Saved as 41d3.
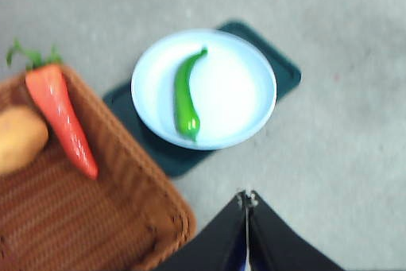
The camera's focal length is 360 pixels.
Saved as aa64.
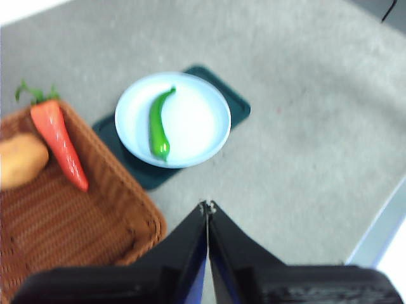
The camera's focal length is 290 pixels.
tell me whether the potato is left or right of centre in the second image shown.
left
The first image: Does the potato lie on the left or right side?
left
